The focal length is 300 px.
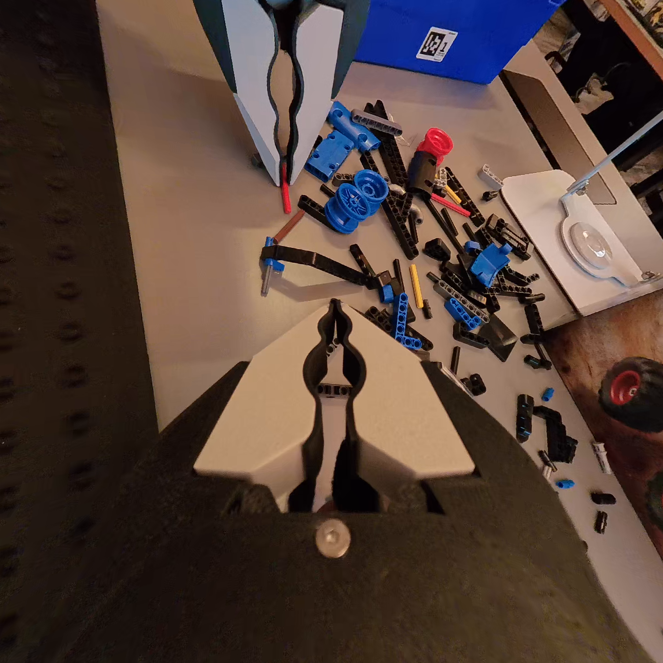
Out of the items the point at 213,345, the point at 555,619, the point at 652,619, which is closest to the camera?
the point at 555,619

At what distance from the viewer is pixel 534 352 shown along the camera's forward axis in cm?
26.6

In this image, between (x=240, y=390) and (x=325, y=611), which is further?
(x=240, y=390)

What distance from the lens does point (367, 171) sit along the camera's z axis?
24.5 cm

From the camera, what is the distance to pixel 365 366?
0.305 ft

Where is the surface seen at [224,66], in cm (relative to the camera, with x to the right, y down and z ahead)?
(-5.9, -14.8, 16.8)

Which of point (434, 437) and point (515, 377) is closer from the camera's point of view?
point (434, 437)

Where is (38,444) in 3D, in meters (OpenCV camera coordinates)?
(-0.120, 0.047, 0.123)

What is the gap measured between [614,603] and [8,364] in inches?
15.28

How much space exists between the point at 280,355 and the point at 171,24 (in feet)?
1.105

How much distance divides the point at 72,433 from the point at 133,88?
0.245 metres

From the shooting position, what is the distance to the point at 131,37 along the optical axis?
0.783 ft

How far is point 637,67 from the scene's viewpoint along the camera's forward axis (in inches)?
48.39

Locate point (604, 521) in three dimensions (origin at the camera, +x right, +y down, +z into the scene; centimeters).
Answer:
(20.6, 14.3, 21.7)

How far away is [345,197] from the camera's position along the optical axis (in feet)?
0.733

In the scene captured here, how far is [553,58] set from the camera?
1.905 meters

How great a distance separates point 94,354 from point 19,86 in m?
0.169

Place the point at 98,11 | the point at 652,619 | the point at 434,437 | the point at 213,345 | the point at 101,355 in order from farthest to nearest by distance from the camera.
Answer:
the point at 98,11
the point at 652,619
the point at 213,345
the point at 101,355
the point at 434,437

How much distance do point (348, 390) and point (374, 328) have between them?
8.6cm

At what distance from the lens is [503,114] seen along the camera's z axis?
407 mm

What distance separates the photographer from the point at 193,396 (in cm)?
16.5

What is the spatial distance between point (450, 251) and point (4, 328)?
303mm

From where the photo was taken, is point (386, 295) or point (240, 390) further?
point (386, 295)
